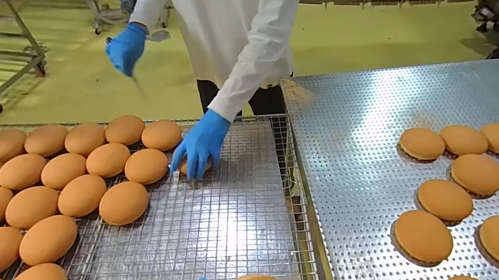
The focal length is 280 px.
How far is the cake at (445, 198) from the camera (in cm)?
61.8
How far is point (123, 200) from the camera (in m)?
0.588
